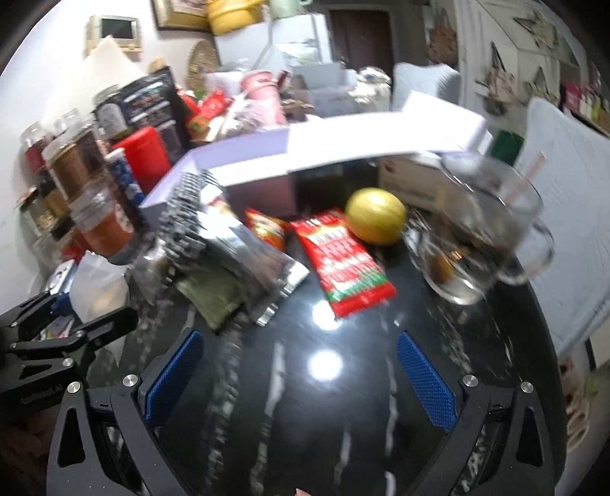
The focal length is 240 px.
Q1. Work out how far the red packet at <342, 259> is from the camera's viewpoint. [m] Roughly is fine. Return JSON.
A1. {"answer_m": 0.22}

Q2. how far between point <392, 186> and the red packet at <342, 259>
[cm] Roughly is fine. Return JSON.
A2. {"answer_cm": 14}

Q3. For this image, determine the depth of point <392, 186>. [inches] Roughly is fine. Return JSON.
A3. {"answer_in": 11}

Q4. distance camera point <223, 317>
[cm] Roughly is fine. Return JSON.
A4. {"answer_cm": 20}

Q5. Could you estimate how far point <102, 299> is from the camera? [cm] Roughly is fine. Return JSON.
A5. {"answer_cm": 13}

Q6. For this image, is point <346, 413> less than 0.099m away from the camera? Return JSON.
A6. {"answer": false}

